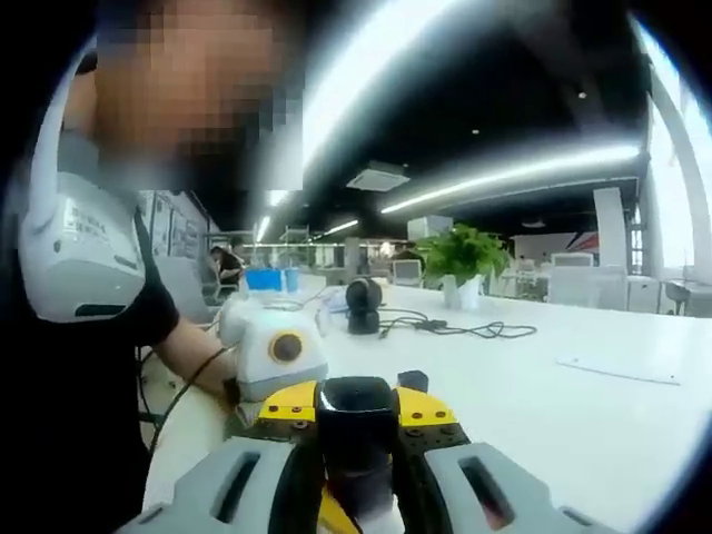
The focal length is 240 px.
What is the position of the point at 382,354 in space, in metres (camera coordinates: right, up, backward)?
(0.031, -0.159, -0.451)

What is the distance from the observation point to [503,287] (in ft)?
11.97

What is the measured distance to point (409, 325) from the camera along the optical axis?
661 millimetres

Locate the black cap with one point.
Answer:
[356, 406]

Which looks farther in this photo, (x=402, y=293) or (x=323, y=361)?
(x=402, y=293)

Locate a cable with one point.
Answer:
[456, 328]

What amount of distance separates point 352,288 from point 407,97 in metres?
2.49

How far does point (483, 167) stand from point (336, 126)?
2485 millimetres

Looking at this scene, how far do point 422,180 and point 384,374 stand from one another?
435.1 centimetres

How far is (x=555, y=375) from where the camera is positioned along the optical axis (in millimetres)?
264

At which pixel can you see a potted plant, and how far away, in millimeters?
(462, 261), 770 millimeters

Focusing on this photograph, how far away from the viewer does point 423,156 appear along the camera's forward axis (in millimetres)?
3288

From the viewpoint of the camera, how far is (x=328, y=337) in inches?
22.19

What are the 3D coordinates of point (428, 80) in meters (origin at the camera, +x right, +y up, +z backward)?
(0.622, 1.950, -1.703)

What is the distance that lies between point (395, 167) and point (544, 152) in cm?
254.0

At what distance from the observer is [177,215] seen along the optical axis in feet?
9.04

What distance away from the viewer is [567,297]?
38.18 inches

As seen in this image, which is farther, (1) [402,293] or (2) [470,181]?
(2) [470,181]

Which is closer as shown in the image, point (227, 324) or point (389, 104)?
point (227, 324)

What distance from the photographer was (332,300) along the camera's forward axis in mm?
866
